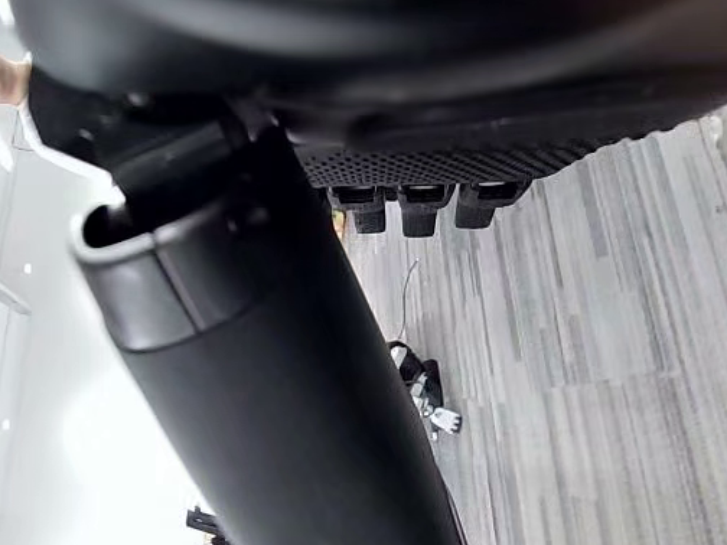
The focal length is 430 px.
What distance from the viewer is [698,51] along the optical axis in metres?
0.05

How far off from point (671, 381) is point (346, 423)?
94.2 cm

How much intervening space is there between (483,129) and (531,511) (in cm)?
127.7

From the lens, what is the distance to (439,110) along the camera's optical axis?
0.06 metres

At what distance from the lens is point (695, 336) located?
76.9 centimetres

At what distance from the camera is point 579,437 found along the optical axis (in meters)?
0.98

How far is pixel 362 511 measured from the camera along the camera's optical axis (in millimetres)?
69

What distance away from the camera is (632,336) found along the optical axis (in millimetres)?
879

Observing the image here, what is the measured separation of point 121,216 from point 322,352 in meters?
0.03

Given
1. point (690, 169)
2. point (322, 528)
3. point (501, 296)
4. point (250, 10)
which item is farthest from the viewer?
point (501, 296)

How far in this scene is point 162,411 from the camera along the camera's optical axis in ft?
0.20

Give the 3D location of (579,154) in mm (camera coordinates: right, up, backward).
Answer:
(36, 20, -74)

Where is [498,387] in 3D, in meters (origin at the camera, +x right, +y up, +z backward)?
(0.388, -0.330, -1.260)

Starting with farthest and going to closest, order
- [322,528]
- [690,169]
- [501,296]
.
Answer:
[501,296] > [690,169] > [322,528]

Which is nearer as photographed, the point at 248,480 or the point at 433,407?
the point at 248,480

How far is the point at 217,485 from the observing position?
0.06 m

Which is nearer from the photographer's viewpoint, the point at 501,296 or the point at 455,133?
the point at 455,133

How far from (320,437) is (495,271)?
131.3cm

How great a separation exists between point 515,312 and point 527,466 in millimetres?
400

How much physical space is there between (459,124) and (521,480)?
4.219ft

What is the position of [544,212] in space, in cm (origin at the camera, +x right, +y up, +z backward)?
(46.1, 15.2, -113.2)

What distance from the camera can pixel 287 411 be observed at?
6.0 centimetres

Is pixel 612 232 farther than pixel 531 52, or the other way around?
pixel 612 232
